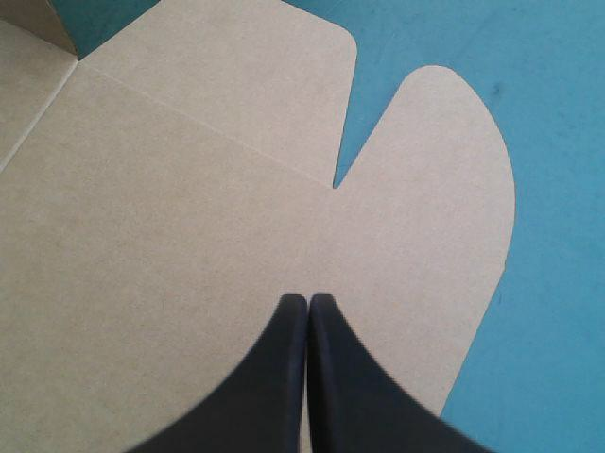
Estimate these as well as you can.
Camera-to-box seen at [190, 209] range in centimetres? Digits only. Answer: 26.7
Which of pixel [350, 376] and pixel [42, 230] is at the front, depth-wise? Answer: pixel [350, 376]
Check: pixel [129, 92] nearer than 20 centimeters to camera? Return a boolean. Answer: false
